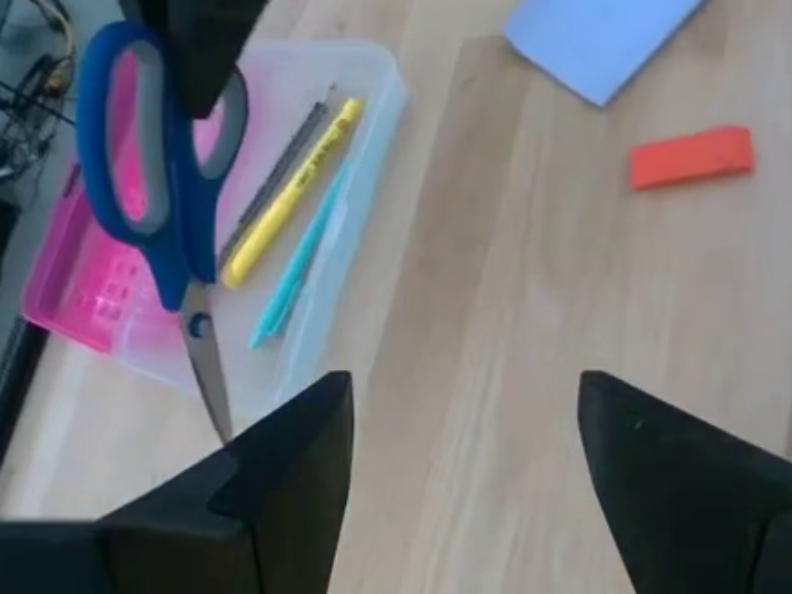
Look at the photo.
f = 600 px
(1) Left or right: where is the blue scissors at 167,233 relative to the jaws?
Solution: Left.
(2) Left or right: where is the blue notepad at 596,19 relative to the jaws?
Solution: Right.
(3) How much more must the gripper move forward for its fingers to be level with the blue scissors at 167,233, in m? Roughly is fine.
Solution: Approximately 0.11 meters.
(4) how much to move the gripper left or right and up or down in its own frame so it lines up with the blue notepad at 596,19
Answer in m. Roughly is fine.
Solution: 0.08 meters to the right, 0.09 meters up.
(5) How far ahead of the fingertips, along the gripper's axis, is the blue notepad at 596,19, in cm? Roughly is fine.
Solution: Approximately 23 centimeters.
